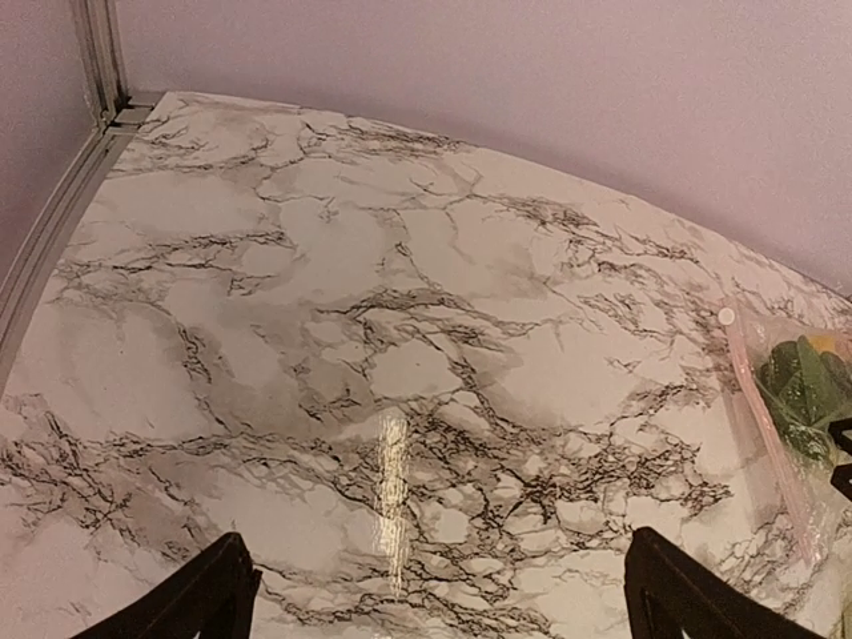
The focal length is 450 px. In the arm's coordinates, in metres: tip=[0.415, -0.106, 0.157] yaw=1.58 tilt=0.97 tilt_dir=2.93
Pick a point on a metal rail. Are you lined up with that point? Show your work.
Metal rail: at (53, 226)
Going straight down, the gripper lands at: (358, 557)
Error right in the picture: about -0.262 m
Error up in the picture: about 0.199 m
Picture right, in the arm's axes = (cos(yaw), sin(yaw)) = (cos(1.58), sin(1.58)) = (-0.009, 1.000)
Picture up, in the arm's axes = (-sin(yaw), cos(yaw)) = (-1.000, -0.009)
Move = error right * picture right + error up * picture up = -0.262 * (-0.009, 1.000) + 0.199 * (-1.000, -0.009) = (-0.197, -0.264) m
Goal = tip + move = (0.415, -0.106) + (-0.197, -0.264) = (0.218, -0.370) m
Distance to move = sqrt((-0.197)^2 + (-0.264)^2) = 0.329 m
Lined up (within 0.02 m)? 0.329 >= 0.02, so no
